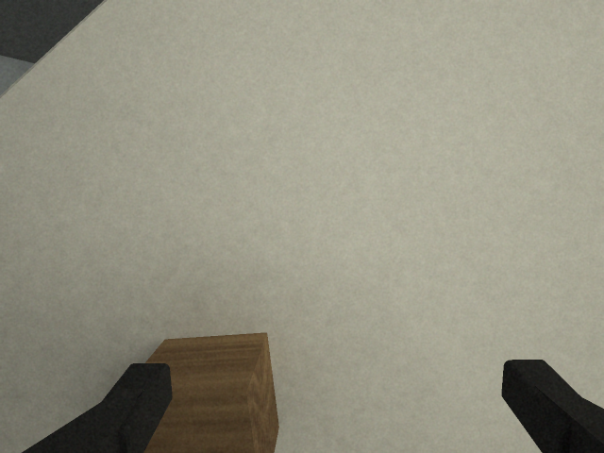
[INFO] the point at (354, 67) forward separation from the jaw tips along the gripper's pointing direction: 0.092 meters
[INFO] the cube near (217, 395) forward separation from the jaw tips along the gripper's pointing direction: 0.044 meters
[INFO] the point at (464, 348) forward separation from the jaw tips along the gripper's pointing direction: 0.089 meters
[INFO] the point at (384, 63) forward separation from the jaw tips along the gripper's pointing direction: 0.092 meters
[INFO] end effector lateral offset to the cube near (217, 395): 0.040 meters to the left
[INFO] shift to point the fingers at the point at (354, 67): 0.011 meters to the right and 0.087 meters up
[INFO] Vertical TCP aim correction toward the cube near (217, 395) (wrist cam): down
